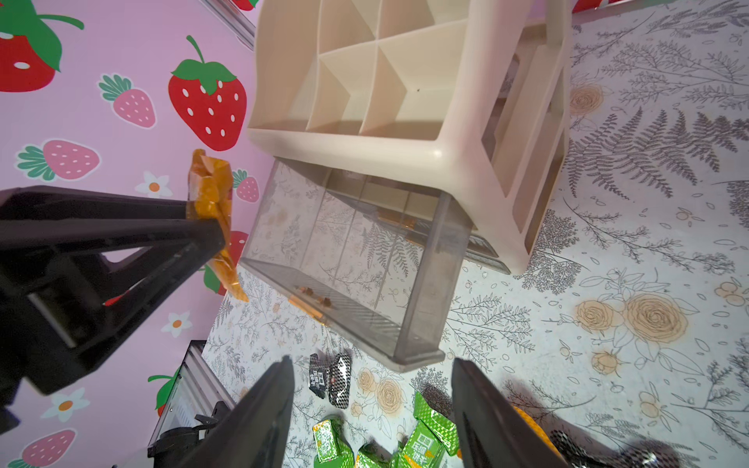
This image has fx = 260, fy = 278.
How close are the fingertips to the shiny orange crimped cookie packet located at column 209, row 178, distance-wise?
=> Around 12.2 centimeters to the shiny orange crimped cookie packet located at column 209, row 178.
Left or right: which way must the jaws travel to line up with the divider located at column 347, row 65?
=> Left, no doubt.
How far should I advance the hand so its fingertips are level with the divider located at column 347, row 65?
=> 13.0 centimeters in the pointing direction.
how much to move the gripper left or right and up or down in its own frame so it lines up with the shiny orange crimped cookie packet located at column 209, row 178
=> The sideways and vertical offset from the gripper's axis to the shiny orange crimped cookie packet located at column 209, row 178 is 8.6 centimeters to the left and 4.9 centimeters up.
